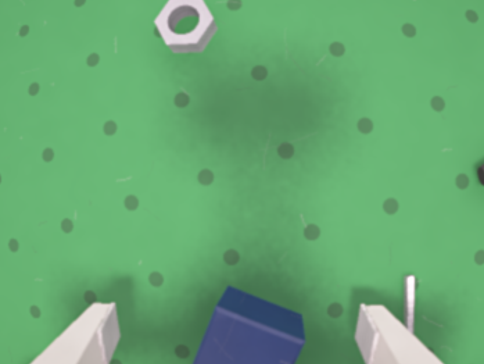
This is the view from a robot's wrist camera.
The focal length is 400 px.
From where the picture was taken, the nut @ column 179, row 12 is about 14.4cm away.
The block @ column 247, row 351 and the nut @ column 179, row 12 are 12.2cm apart.
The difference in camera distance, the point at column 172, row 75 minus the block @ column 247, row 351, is 3.4cm.
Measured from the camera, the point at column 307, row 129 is 14.3cm away.
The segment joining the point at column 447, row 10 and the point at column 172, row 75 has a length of 11.3cm.
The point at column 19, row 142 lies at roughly 15.6cm from the camera.
